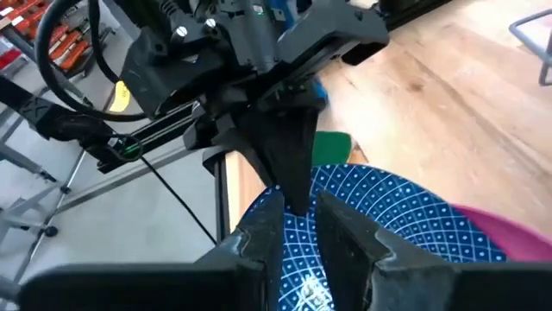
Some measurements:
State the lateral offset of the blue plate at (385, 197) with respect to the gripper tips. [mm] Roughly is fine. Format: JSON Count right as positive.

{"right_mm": 78}

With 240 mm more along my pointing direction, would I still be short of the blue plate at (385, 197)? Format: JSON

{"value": false}

